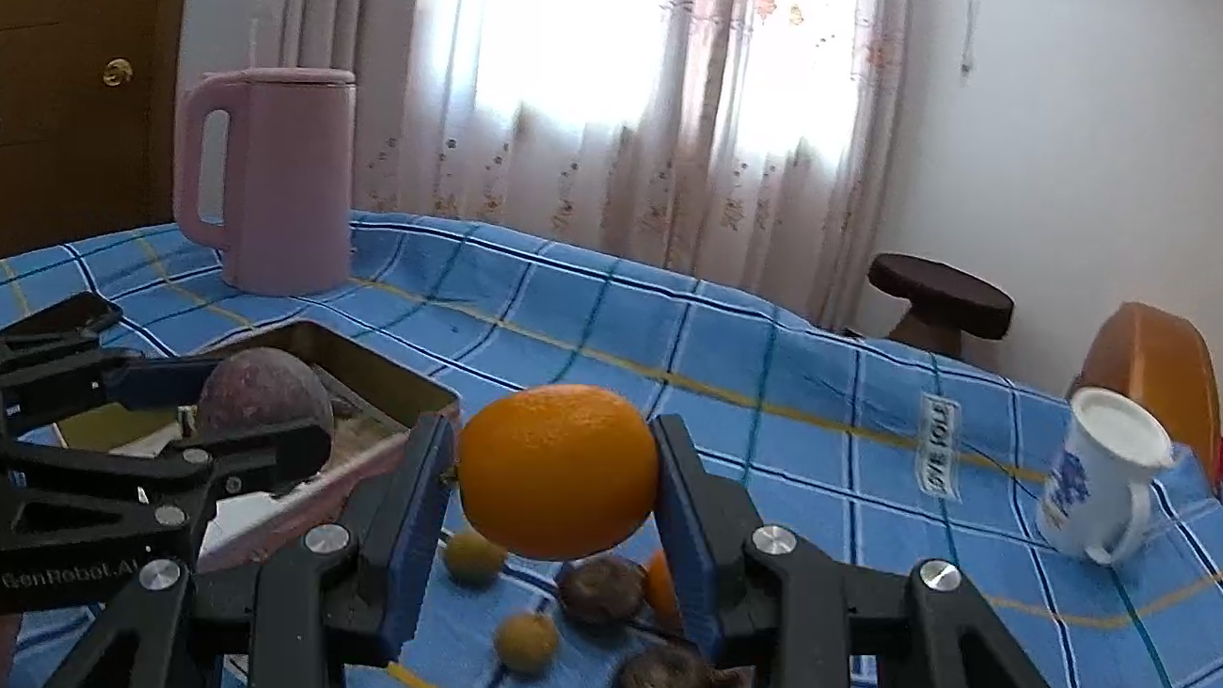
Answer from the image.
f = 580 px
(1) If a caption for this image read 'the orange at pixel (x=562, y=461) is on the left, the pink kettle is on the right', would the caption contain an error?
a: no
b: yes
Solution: b: yes
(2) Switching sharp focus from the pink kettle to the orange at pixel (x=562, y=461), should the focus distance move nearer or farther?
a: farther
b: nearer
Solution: b: nearer
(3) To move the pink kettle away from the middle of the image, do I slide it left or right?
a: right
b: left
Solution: b: left
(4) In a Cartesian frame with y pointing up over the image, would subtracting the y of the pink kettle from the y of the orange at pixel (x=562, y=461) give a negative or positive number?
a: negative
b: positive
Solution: a: negative
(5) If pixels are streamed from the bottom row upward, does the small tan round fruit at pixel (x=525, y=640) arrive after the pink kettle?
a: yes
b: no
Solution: b: no
